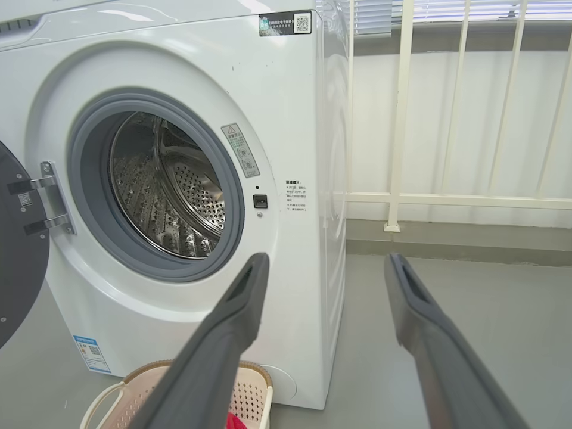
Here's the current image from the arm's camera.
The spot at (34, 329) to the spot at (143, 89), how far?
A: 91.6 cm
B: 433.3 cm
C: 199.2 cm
A: 91.6 cm
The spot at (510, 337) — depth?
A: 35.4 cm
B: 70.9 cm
B: 70.9 cm
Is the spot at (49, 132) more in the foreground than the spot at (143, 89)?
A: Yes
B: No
B: No
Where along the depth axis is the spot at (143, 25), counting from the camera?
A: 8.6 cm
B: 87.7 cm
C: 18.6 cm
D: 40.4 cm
D: 40.4 cm
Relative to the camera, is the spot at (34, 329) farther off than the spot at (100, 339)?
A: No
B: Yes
B: Yes
